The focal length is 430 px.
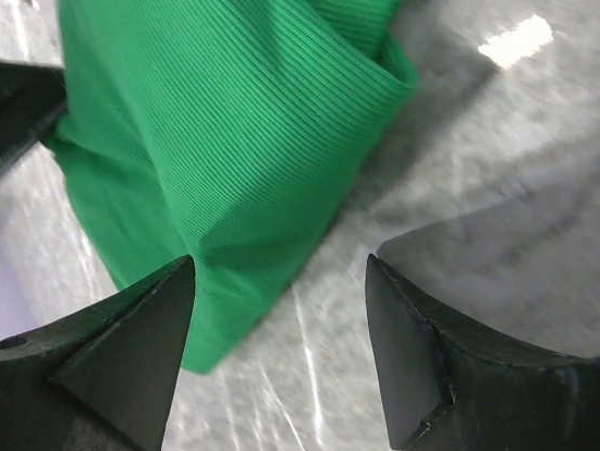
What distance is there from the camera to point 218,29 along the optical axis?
103mm

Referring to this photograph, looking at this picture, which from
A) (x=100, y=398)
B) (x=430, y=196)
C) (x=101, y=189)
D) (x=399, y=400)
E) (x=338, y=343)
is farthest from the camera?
(x=101, y=189)

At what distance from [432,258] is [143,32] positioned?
0.11 metres

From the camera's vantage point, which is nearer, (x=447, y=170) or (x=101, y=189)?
(x=447, y=170)

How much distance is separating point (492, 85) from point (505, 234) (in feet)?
0.13

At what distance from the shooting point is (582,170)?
0.10 meters

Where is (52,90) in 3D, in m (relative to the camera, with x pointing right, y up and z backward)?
(-0.137, 0.075, -0.232)

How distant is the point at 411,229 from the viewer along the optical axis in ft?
0.45

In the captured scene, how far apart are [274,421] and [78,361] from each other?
18.7 centimetres

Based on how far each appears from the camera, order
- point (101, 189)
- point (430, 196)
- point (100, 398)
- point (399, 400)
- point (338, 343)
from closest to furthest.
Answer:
1. point (100, 398)
2. point (399, 400)
3. point (430, 196)
4. point (338, 343)
5. point (101, 189)

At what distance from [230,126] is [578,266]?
95mm

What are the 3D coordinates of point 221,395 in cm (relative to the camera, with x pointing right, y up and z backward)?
(-5.0, -10.9, -27.5)

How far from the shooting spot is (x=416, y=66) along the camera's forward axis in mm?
117

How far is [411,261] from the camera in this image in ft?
0.46

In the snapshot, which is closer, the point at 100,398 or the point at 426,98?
the point at 100,398

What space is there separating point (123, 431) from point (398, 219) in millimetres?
95

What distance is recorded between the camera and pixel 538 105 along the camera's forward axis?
10.0 cm

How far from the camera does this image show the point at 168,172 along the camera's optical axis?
0.444 ft

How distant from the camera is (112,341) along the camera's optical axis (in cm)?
8.5

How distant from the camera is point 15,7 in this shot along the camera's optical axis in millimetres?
304

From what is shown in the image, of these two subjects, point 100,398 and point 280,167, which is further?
point 280,167

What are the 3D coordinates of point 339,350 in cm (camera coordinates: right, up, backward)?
(1.6, -5.2, -17.9)

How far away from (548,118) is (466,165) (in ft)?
0.07
